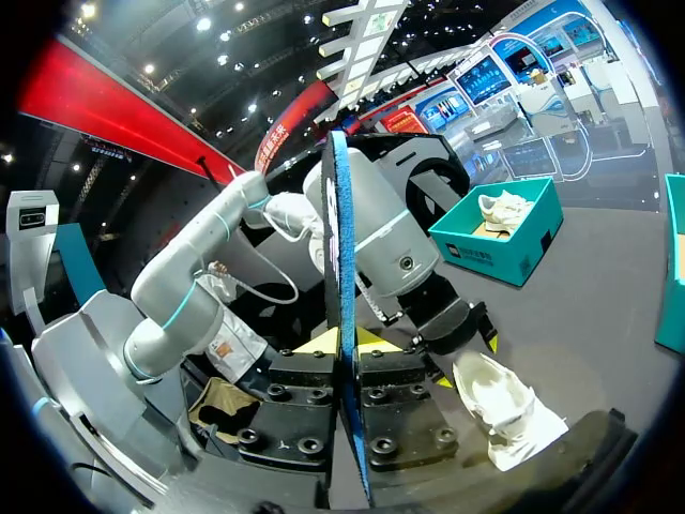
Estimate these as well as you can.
1. Would the spot at pixel 280,391 be farther from the viewpoint than the spot at pixel 242,142? Reply YES or NO.
NO
2. Would the spot at pixel 481,296 be farther from the viewpoint than the spot at pixel 401,118? Reply YES or NO.
NO
3. Would the spot at pixel 404,77 be farther from the viewpoint than the spot at pixel 456,179? Reply YES or NO.
YES
4. depth from camera for the spot at pixel 337,93
[m]
Somewhere near 5.69m.
5. If I drew a straight line from the spot at pixel 401,118 to the spot at pixel 280,391, how long would it be, in m?
I'd say 6.91m.
